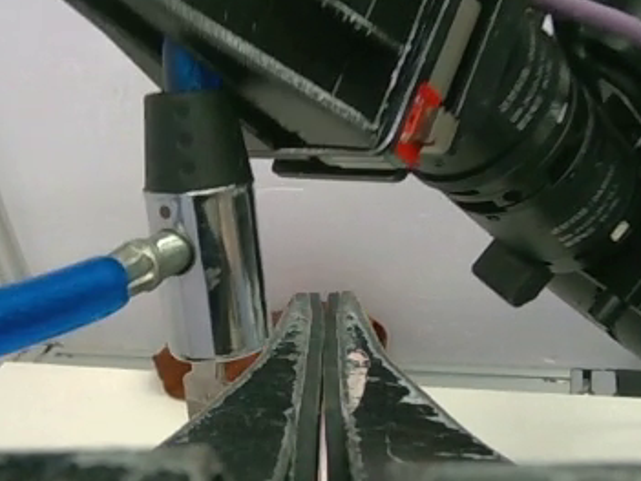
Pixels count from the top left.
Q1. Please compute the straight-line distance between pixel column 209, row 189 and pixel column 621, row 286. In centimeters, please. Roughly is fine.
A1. Roughly 16 cm

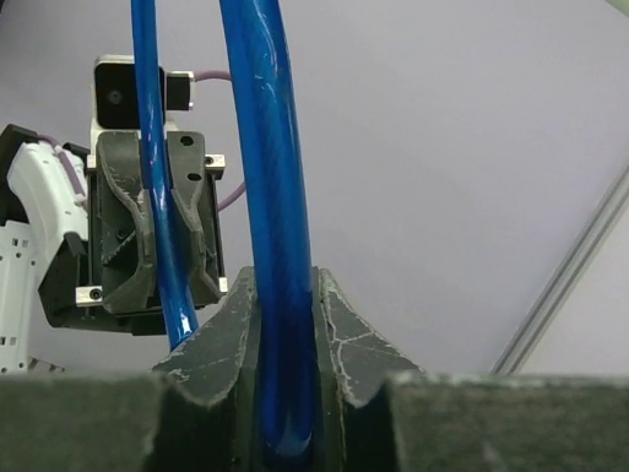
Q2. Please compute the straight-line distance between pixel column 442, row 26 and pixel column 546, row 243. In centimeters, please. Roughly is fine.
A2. Roughly 42 cm

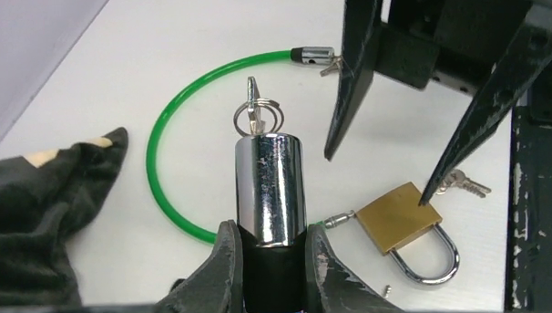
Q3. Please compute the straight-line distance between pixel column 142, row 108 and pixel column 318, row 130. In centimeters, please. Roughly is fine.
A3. Roughly 27 cm

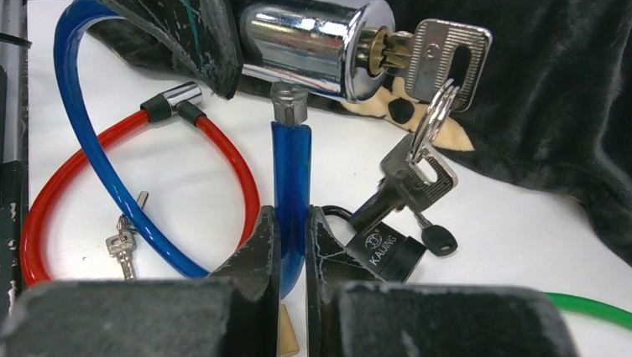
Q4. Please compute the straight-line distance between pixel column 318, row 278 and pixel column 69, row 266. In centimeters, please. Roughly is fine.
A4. Roughly 24 cm

